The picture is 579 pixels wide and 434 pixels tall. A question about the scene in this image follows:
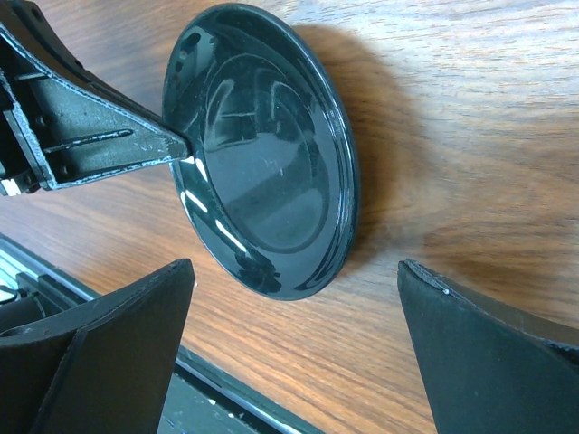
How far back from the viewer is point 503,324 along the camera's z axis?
3.08 inches

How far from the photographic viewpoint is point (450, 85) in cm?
14.1

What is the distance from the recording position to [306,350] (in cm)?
22.6

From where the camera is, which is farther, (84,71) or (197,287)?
(197,287)

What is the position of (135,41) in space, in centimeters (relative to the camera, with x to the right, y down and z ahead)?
(-11.7, -13.1, 25.4)

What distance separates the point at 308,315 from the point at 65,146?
0.172 m

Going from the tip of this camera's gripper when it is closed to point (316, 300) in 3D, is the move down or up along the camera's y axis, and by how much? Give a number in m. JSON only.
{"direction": "down", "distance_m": 0.028}

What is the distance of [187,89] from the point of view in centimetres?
20.6

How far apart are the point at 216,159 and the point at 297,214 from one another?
0.217ft

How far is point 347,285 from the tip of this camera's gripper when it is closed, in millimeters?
56

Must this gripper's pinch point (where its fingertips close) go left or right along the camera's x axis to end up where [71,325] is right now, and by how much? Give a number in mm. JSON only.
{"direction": "left", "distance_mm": 48}

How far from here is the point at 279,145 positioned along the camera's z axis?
18.6 centimetres

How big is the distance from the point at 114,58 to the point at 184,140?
0.404 ft

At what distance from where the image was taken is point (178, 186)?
0.768ft

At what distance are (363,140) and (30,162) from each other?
18.0cm

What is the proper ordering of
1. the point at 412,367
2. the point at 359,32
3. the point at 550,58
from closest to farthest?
the point at 550,58 → the point at 359,32 → the point at 412,367

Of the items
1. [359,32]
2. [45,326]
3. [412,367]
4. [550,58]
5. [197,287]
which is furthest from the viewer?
[197,287]

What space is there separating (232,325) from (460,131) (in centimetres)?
20.3

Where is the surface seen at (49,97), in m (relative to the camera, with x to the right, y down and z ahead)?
(-0.134, -0.068, 0.191)

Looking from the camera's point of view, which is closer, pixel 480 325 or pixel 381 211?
pixel 480 325

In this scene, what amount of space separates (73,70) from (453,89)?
0.206 m

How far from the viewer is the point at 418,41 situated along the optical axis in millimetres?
144

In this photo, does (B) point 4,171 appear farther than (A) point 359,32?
Yes

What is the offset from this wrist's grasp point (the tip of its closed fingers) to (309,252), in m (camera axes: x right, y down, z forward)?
(0.008, -0.002, 0.038)

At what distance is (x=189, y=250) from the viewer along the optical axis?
0.276 metres

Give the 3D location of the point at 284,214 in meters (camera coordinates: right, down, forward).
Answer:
(-0.007, -0.004, 0.194)

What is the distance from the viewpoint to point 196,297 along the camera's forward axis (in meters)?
0.286
